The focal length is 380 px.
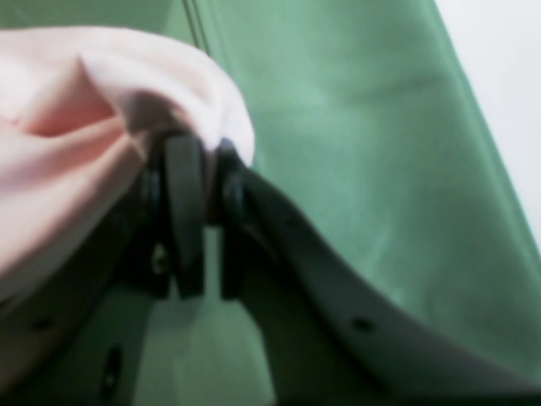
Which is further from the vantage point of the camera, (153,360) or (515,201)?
(515,201)

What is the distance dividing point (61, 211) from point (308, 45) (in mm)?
196

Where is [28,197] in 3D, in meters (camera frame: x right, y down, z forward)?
(-0.106, -0.002, 0.153)

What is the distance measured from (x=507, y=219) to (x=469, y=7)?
160 millimetres

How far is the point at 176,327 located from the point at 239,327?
0.119 ft

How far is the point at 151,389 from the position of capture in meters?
0.21

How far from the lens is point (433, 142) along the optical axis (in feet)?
0.91

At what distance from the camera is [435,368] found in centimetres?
5.4

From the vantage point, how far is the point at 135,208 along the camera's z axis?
85mm

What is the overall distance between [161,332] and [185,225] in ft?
0.47

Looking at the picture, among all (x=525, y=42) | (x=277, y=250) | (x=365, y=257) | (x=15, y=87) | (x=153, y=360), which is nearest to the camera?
(x=277, y=250)

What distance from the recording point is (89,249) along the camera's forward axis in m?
0.07

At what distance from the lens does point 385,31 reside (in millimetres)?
282

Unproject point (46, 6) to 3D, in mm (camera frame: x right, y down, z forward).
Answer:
(-142, -125, 220)

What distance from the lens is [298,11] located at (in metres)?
0.27

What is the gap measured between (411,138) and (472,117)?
0.05 m

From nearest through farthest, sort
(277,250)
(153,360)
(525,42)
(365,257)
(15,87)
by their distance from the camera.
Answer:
(277,250)
(15,87)
(153,360)
(365,257)
(525,42)

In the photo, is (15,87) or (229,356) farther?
(229,356)

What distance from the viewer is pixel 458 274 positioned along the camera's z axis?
264 millimetres

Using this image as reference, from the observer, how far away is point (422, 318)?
25.7 centimetres

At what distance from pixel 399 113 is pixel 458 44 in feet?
0.25

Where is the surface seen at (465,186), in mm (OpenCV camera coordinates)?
(124, -11, 273)
